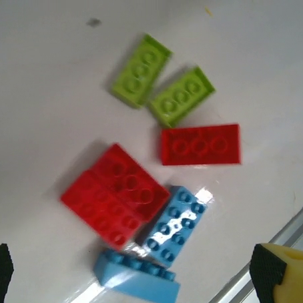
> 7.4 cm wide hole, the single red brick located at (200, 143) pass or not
yes
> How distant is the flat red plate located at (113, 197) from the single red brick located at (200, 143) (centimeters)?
Approximately 8.5 cm.
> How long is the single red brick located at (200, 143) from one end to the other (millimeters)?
around 64 mm
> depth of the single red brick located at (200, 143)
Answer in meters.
Around 0.219 m.
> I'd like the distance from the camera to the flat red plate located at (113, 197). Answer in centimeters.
20.8 cm from the camera.
